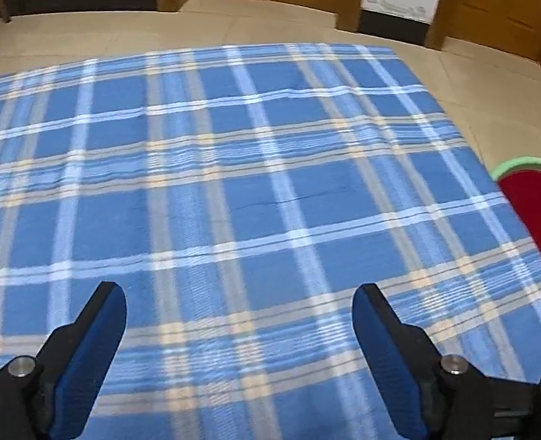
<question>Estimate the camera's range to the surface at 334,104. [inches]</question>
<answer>around 13.3 inches</answer>
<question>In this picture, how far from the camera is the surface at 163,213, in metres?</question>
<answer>around 0.248 metres</answer>
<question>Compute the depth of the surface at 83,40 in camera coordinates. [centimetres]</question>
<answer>around 147.6 centimetres</answer>
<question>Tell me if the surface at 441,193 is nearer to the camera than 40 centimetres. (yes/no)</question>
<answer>yes</answer>
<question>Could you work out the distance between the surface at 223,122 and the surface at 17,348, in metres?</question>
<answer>around 0.230 metres</answer>
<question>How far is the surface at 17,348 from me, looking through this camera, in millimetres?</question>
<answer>around 179 millimetres</answer>
